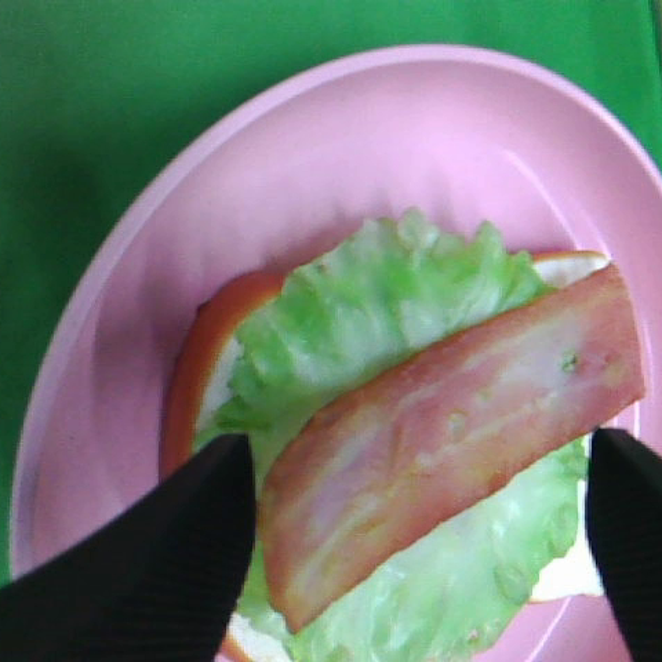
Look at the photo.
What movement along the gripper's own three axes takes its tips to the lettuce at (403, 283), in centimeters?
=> Using the gripper's own axes, the move from the fingertips to the lettuce at (403, 283) is 0.3 cm left, 1.9 cm up and 5.2 cm forward.
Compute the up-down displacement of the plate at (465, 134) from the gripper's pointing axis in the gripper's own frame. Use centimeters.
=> The gripper's vertical error to the plate, expressed in its own frame, is 4.9 cm up.
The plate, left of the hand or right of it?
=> Horizontally, the plate is offset from the gripper to the right.
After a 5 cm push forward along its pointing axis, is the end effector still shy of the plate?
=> Yep
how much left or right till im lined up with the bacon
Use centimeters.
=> The side-to-side move that centers the gripper on the bacon is 0.5 cm right.
